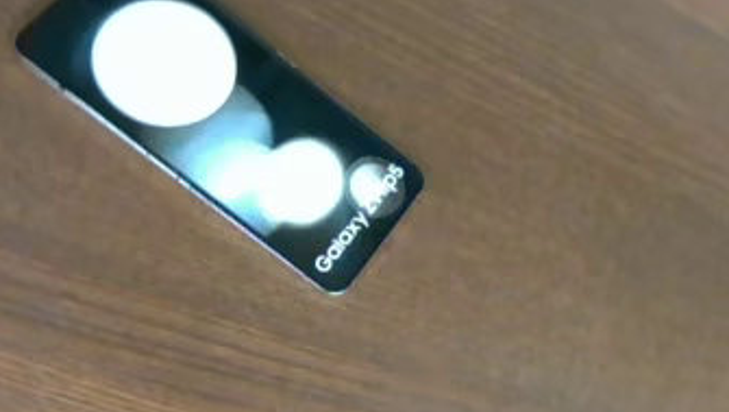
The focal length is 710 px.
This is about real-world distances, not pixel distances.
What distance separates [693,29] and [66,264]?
0.34m

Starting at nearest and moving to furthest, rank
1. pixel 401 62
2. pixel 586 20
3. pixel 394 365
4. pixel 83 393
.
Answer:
pixel 83 393 → pixel 394 365 → pixel 401 62 → pixel 586 20

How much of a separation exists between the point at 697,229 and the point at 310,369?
215mm

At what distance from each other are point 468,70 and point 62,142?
184mm

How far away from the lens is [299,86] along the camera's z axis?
32.7cm

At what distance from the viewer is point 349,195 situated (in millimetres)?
318

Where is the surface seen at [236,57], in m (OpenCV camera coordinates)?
(-0.055, -0.065, 0.325)

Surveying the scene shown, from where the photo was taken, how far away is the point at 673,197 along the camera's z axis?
359 millimetres

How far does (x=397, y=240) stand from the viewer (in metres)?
0.32

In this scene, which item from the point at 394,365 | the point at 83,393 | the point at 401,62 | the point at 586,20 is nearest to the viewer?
the point at 83,393

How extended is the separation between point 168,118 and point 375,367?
136mm

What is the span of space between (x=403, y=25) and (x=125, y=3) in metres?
0.12

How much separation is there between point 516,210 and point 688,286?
10.2 centimetres

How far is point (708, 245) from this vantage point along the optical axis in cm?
35.6

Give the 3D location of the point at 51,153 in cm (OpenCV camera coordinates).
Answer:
(-12.4, -2.0, 30.1)

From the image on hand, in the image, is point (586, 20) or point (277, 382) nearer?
point (277, 382)

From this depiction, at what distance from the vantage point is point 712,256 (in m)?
0.35

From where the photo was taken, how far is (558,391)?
1.045 feet

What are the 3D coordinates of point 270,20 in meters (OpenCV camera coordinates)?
(-0.041, -0.084, 0.336)

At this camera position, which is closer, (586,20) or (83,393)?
(83,393)

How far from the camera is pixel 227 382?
291mm

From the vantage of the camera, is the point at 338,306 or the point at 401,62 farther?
the point at 401,62

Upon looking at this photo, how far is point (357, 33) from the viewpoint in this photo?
344 mm
